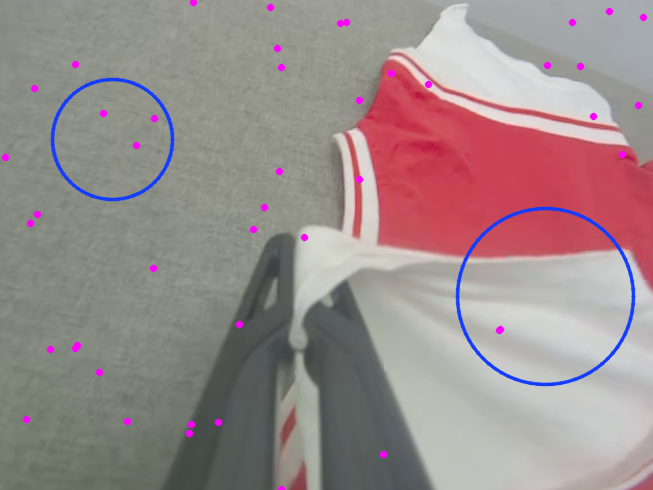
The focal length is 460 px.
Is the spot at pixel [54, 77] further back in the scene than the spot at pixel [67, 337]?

Yes

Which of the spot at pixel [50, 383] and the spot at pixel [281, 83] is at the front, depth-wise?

The spot at pixel [50, 383]

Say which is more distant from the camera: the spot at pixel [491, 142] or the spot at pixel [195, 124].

The spot at pixel [491, 142]

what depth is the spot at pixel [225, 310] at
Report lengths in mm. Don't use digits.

One hundred seventy-one millimetres

